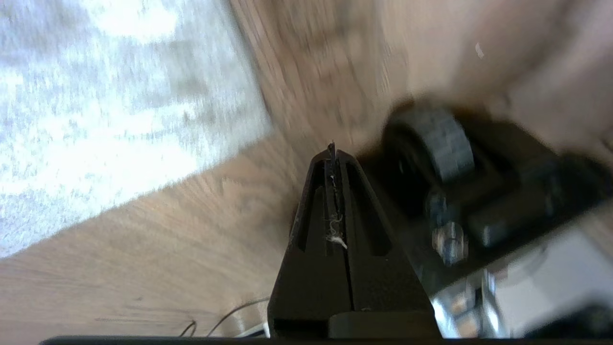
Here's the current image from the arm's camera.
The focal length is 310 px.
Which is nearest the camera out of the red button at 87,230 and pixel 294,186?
This image doesn't seem to have a red button in it.
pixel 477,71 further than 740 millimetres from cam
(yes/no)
no
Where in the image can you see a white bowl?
I can't answer that: there isn't a white bowl in the photo.
